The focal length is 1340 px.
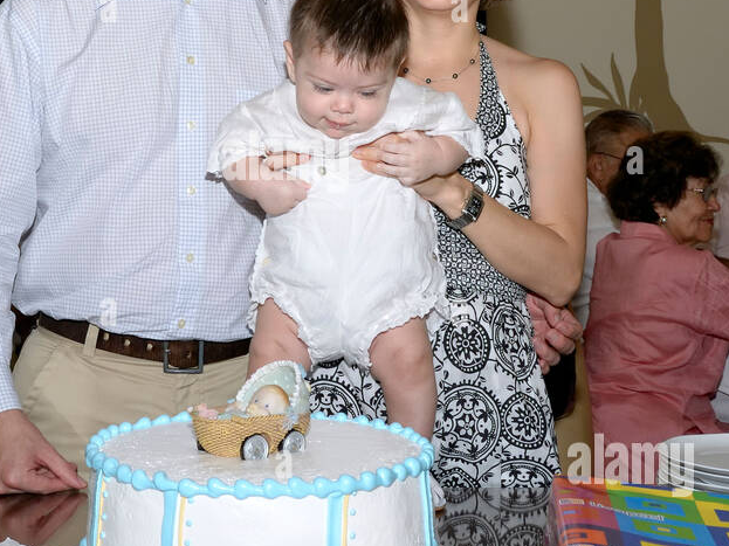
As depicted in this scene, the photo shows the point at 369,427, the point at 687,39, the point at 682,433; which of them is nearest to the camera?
the point at 369,427

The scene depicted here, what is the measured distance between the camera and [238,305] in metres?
2.14

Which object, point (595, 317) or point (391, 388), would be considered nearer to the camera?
point (391, 388)

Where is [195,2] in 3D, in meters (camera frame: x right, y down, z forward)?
(-0.28, -0.44, 2.18)

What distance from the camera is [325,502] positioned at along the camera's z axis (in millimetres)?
1331

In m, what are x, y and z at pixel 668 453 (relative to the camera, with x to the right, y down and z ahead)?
(0.42, 0.25, 1.91)

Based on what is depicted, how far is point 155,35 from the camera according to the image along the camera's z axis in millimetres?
2139

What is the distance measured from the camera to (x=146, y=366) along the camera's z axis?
211 cm

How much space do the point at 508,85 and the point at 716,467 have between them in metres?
0.69

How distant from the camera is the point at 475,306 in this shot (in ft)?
7.01

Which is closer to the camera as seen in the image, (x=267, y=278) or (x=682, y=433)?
(x=267, y=278)

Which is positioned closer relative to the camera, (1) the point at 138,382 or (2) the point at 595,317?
(1) the point at 138,382

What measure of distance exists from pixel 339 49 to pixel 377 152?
0.15 metres

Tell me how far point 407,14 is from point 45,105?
60 cm

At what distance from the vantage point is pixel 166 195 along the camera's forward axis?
210cm

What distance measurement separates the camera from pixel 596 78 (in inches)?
234

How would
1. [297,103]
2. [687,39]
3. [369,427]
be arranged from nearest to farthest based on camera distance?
1. [369,427]
2. [297,103]
3. [687,39]

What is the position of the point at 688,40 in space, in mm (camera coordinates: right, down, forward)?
(1424, -1027, 5974)

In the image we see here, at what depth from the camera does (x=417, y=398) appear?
2035 mm

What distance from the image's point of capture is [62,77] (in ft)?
6.87

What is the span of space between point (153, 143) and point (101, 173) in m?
0.10

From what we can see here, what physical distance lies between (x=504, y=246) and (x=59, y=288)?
71 centimetres

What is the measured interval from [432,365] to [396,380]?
0.07 meters
